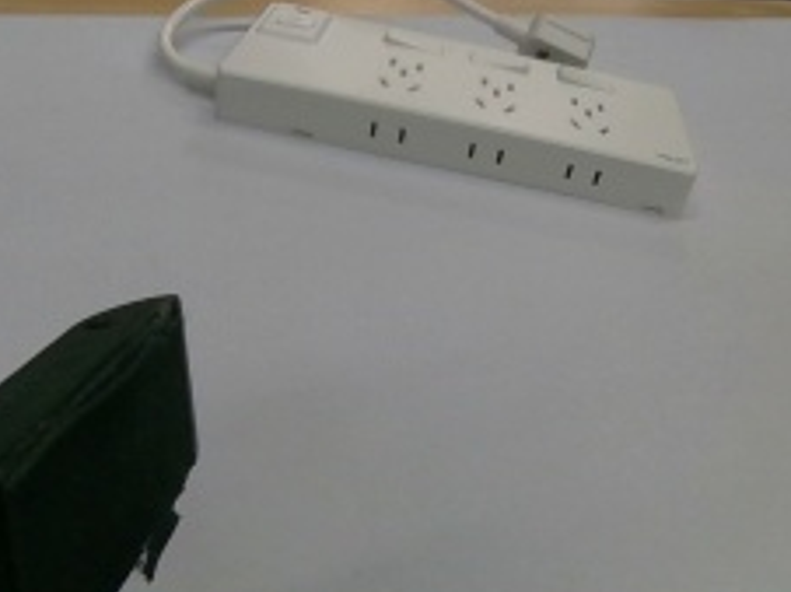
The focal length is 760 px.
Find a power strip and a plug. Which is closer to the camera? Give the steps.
Power strip: at (379, 89), depth ≈ 33.4 cm
Plug: at (554, 43), depth ≈ 40.0 cm
Comparison: 33.4 < 40.0
Closer to the camera: power strip
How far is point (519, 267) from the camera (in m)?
0.296
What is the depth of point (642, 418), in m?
0.247
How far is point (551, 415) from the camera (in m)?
0.240
